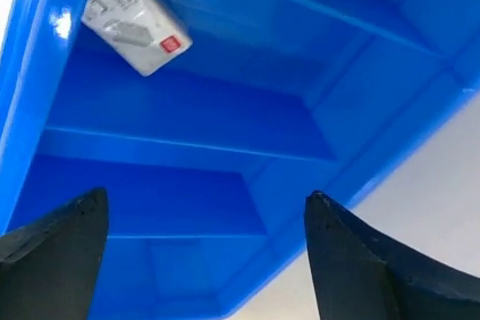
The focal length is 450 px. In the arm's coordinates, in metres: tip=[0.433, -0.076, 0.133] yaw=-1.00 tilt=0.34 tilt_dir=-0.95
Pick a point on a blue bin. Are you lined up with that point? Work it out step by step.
Blue bin: pixel (321, 67)
Where the gripper would land: (142, 35)
Gap right in the image ≈ 0.109 m
Gap up in the image ≈ -0.057 m
Image right, in the arm's axes = (cos(yaw), sin(yaw)) = (cos(-1.00), sin(-1.00)) = (0.540, -0.841)
Image up, in the arm's axes = (-sin(yaw), cos(yaw)) = (0.841, 0.540)
Move = gap right · image right + gap up · image up = 0.109 · (0.540, -0.841) + (-0.057) · (0.841, 0.540) = (0.011, -0.122) m
Target = tip + move = (0.433, -0.076) + (0.011, -0.122) = (0.444, -0.198) m
Distance to move = √(0.011² + (-0.122)²) = 0.122 m
Lined up (within 0.02 m)? 0.122 ≥ 0.02, so no
